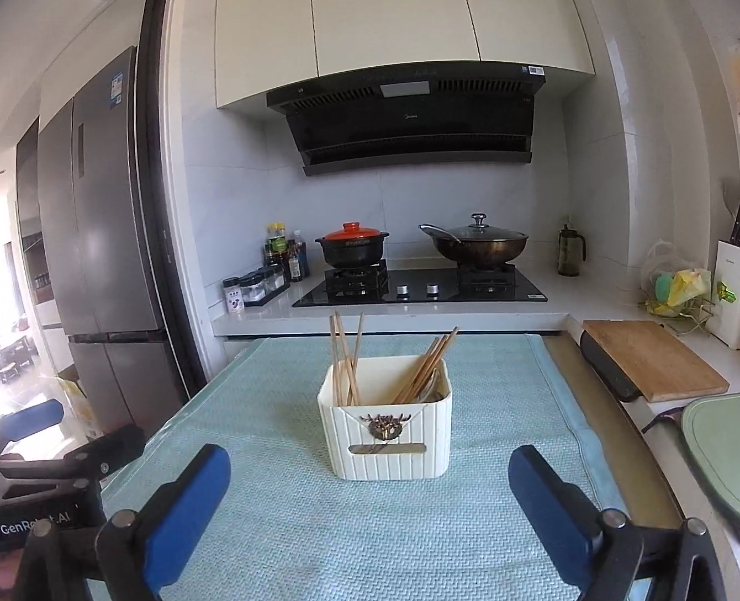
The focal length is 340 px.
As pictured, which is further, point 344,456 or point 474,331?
point 474,331

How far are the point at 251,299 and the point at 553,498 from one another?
1104mm

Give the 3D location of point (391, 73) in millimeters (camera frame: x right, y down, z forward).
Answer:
(65, -706, 873)

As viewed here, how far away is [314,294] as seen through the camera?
1116mm

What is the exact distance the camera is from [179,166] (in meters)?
0.826

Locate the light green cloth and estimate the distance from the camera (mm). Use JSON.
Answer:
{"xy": [374, 560], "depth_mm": 287}

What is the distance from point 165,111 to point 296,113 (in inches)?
19.05

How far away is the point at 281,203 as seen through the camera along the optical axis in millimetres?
1425

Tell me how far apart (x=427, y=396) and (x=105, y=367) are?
139.9 centimetres

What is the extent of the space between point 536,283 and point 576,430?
70.0 centimetres

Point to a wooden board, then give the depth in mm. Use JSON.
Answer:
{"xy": [655, 358], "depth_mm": 454}

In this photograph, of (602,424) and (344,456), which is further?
(602,424)

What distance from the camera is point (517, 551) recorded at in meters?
0.267

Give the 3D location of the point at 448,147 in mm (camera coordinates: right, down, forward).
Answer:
(288, -581, 1161)

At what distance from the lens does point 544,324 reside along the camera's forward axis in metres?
0.789

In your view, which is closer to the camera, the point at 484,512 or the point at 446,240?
the point at 484,512

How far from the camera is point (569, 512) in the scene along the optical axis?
0.067 metres

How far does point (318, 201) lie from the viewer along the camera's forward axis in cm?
140.1

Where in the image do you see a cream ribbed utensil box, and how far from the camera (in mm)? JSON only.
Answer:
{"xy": [387, 433], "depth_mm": 378}

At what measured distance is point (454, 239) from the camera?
93.6 cm
